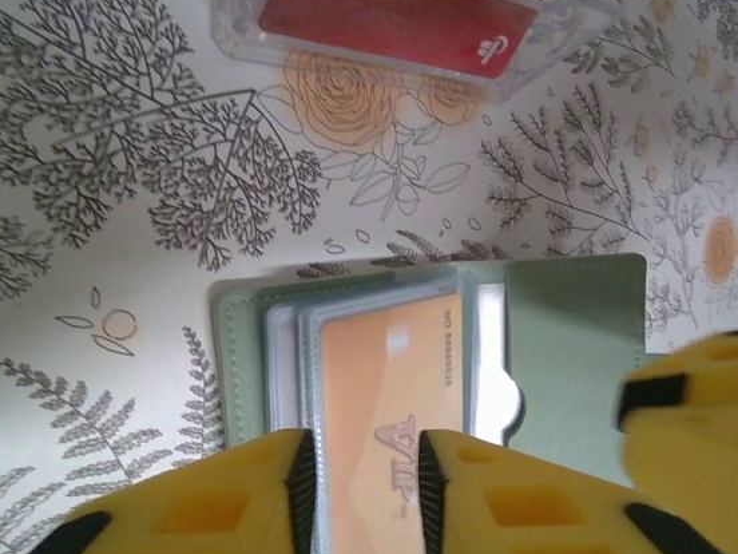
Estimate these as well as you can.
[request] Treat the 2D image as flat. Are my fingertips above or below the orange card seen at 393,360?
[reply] below
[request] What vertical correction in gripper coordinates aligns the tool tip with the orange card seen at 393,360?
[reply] down: 21 mm
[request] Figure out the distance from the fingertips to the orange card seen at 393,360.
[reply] ~60 mm
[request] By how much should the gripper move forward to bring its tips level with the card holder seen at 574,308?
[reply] ~97 mm
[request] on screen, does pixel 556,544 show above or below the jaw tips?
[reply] below
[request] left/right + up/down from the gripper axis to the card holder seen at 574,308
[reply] right: 78 mm and down: 28 mm
